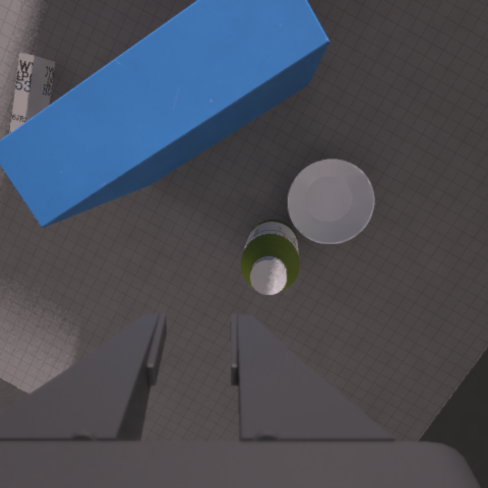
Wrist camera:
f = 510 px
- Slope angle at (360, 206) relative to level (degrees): 48
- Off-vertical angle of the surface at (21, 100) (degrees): 89
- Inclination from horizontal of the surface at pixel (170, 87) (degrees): 0
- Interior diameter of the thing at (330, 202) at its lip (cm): 8.1
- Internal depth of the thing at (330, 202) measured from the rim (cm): 2.4
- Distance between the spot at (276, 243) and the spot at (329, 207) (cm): 10.9
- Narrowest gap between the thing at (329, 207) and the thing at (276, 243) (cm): 0.6
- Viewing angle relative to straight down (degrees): 13
